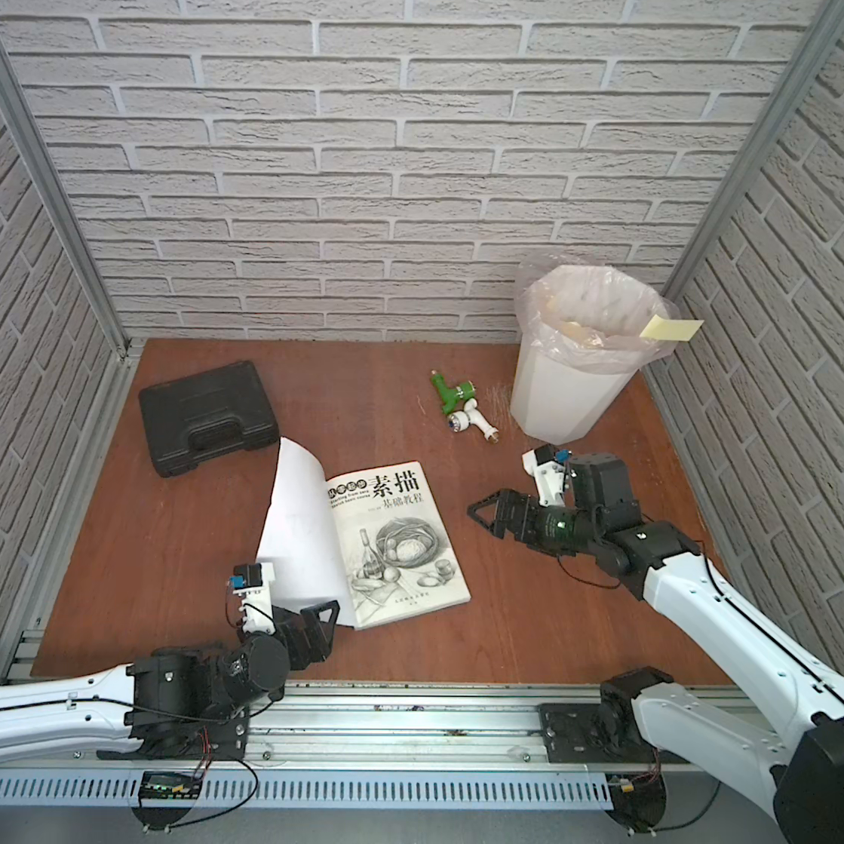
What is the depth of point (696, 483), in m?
1.067
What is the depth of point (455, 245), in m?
1.071
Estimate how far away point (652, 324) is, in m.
0.875
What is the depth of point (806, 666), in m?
0.453
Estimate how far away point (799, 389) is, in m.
0.828
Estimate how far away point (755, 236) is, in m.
0.923
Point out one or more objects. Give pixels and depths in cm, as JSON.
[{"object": "white plastic tap", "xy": [471, 415], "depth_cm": 108.3}, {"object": "yellow note on bin", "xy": [661, 329], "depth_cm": 87.8}, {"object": "black plastic tool case", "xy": [191, 422], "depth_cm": 102.1}, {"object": "green plastic tap", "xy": [454, 399], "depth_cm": 111.7}, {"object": "white trash bin", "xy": [579, 353], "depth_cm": 84.3}]
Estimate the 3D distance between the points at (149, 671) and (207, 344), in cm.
77.6
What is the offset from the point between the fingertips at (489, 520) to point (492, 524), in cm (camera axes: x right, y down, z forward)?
-1.7, -1.4, -9.1
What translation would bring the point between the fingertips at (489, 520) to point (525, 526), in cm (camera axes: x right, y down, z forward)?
2.1, -1.5, -10.7
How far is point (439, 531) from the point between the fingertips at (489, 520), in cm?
12.3
